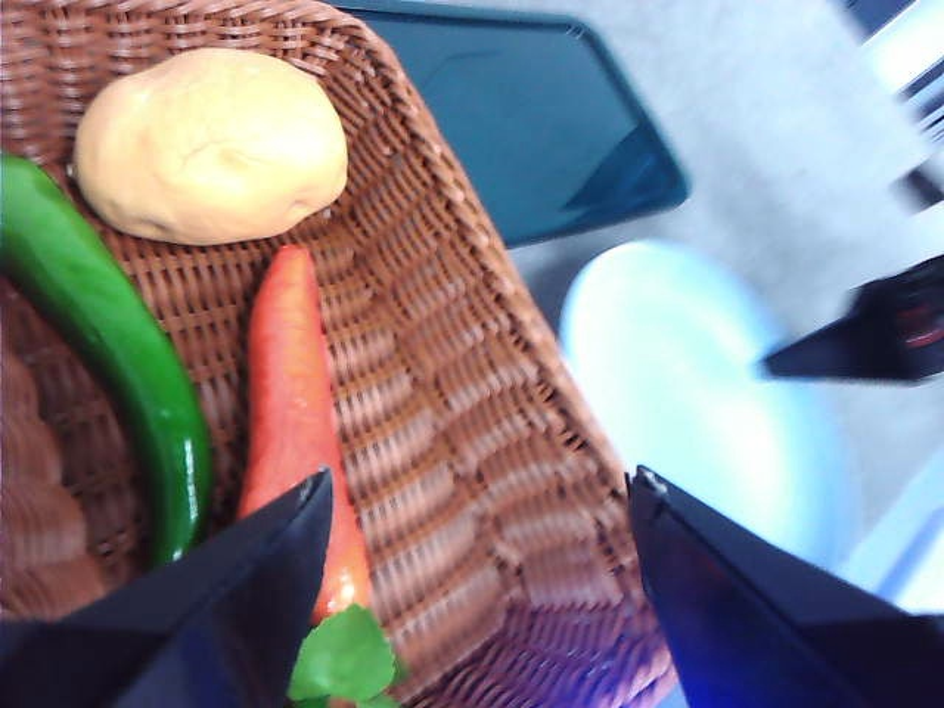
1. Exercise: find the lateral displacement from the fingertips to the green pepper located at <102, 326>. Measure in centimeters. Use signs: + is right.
-11.7
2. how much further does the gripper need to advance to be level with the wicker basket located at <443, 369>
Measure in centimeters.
14.7
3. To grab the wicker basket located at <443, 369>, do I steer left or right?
left
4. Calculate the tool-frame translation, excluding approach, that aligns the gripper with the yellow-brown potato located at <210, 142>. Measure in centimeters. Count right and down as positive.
-8.8, -6.0
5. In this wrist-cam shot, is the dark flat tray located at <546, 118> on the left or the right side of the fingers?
right
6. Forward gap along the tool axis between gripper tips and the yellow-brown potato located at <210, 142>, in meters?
0.114
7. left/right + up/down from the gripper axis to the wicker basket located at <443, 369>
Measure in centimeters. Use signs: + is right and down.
-1.7, 3.3
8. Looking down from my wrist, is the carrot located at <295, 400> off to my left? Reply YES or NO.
YES
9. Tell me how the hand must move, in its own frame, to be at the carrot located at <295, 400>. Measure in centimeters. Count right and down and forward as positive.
-6.4, 2.3, 9.4
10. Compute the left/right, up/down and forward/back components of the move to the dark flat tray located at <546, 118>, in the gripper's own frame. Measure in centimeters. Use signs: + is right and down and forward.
4.1, -6.3, 34.2
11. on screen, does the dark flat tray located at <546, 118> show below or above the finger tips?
above
